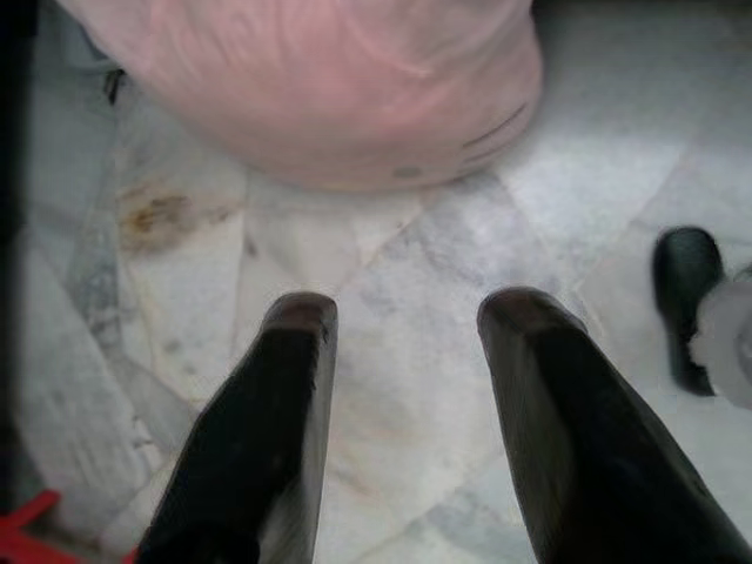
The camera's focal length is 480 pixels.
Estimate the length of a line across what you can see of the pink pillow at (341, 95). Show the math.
Real size ≈ 37.9 cm
Endpoints: (152, 95), (538, 95)
Size in pixels = 538 - 152 = 386 px
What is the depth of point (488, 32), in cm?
33.7
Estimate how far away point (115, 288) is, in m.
0.849
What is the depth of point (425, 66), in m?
0.360
